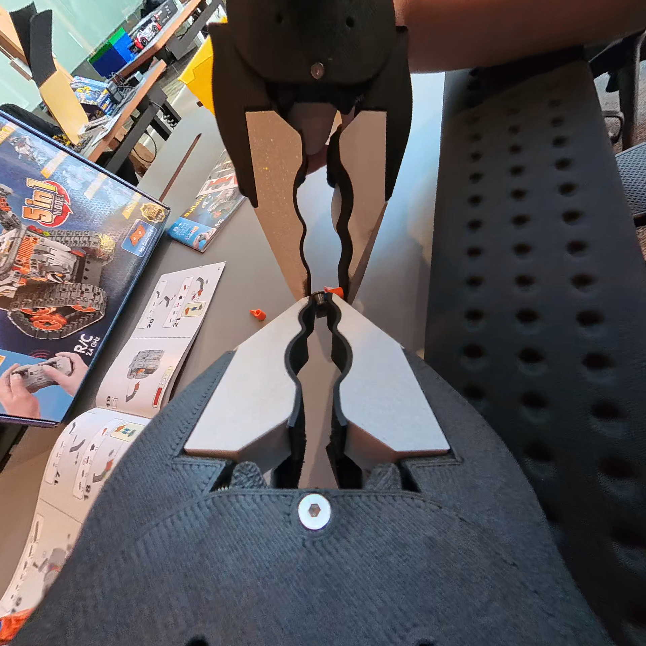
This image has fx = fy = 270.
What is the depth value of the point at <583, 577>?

Close to 9.5 centimeters.

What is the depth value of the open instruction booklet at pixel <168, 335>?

Close to 30.7 centimeters.

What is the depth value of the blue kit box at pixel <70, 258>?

Close to 32.5 centimeters.

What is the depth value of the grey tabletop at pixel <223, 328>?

Close to 27.4 centimeters.

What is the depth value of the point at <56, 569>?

Close to 22.7 centimeters.

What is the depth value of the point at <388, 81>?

Close to 12.8 centimeters.

